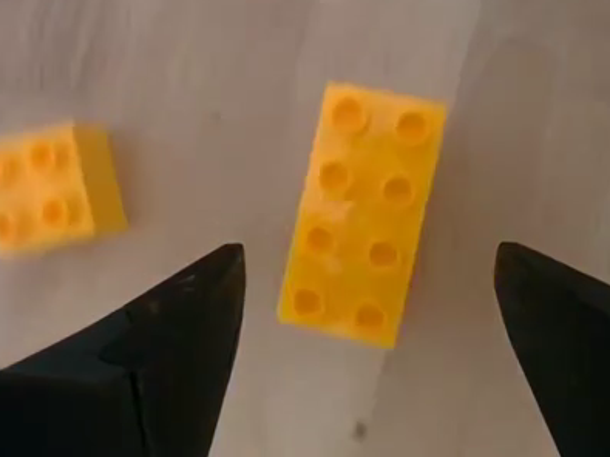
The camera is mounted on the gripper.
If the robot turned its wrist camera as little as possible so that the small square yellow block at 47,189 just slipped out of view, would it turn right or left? right
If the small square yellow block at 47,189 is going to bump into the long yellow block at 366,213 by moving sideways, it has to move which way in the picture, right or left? right
